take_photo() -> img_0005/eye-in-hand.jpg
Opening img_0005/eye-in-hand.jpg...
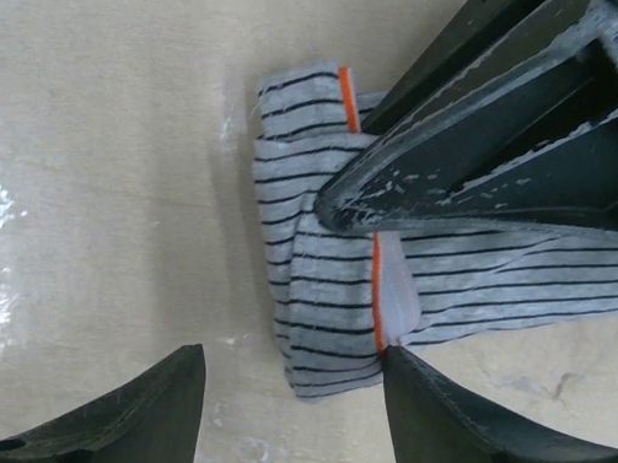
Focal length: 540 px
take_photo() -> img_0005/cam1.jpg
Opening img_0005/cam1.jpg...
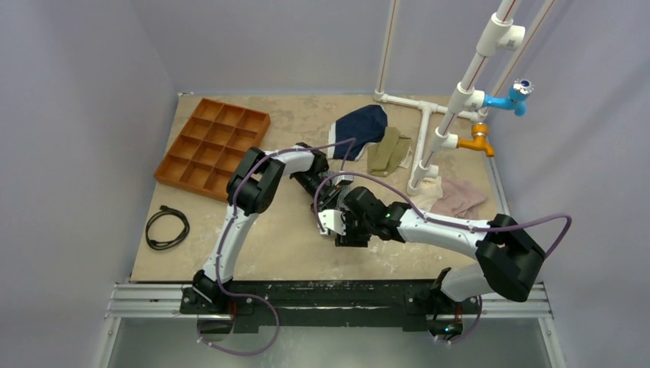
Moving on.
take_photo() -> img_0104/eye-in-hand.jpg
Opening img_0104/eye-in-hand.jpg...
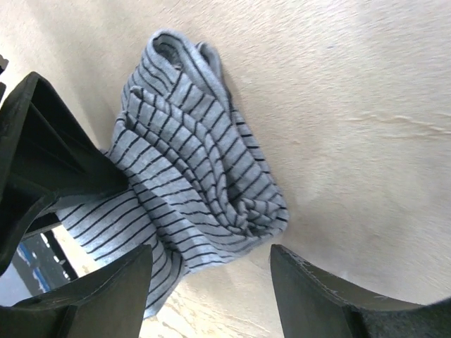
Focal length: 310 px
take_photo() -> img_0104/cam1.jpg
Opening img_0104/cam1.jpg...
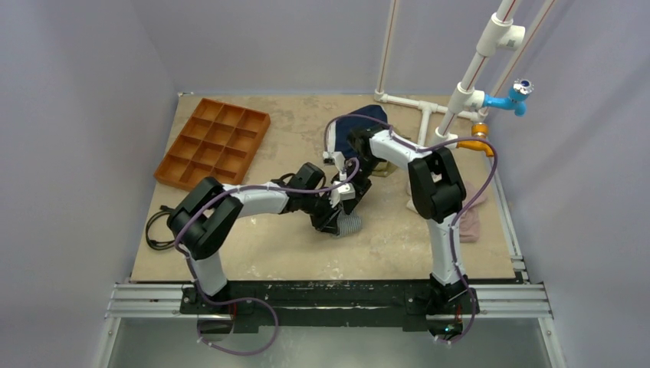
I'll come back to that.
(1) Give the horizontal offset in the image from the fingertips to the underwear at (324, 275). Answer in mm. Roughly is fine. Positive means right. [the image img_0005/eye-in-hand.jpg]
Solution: 9
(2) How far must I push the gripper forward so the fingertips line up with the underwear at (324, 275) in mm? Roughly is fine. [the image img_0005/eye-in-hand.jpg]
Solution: 20
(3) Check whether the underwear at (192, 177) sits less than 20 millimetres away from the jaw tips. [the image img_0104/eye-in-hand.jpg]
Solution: nope
